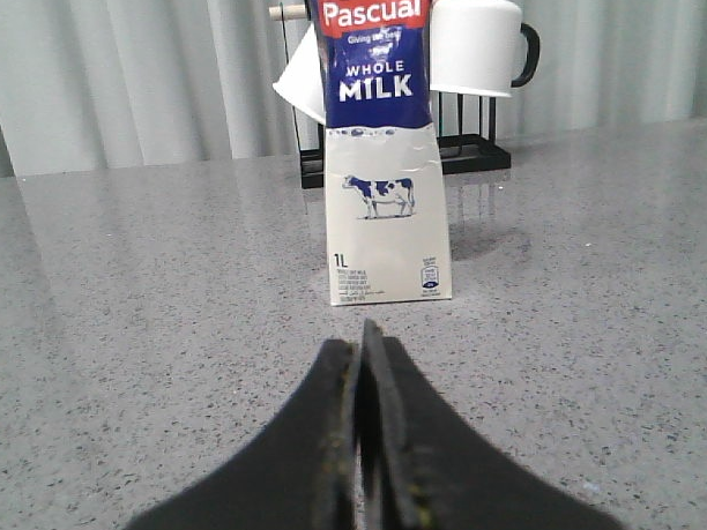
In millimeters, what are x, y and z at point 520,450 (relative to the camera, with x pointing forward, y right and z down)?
(226, 66, 73)

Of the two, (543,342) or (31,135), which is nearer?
(543,342)

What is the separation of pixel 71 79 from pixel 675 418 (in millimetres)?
750

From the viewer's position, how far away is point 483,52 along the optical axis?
0.528 meters

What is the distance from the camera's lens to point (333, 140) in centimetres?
29.9

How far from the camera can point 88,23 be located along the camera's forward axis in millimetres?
694

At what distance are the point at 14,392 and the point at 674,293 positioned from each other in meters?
0.363

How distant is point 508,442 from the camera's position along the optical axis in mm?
231

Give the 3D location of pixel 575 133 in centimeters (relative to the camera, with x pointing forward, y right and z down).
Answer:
(74.9, 29.6, -17.5)

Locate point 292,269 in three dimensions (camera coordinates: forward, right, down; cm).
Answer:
(40.7, -4.4, 0.3)

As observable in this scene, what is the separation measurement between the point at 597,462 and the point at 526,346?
8.1cm

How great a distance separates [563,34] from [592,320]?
1.791 ft

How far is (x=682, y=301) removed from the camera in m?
0.321

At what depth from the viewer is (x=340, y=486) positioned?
65mm

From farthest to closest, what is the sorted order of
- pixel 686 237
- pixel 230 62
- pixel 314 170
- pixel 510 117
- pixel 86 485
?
pixel 510 117 → pixel 230 62 → pixel 314 170 → pixel 686 237 → pixel 86 485

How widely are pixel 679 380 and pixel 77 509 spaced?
0.842ft

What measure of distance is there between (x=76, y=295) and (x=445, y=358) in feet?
0.862

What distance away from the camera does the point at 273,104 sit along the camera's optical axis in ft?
2.489

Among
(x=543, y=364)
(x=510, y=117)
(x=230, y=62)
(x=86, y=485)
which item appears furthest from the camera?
(x=510, y=117)

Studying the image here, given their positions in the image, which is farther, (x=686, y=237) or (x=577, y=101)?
(x=577, y=101)

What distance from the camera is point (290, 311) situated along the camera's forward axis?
13.76 inches

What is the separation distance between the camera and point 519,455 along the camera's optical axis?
22.4cm

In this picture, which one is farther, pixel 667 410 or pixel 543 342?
pixel 543 342
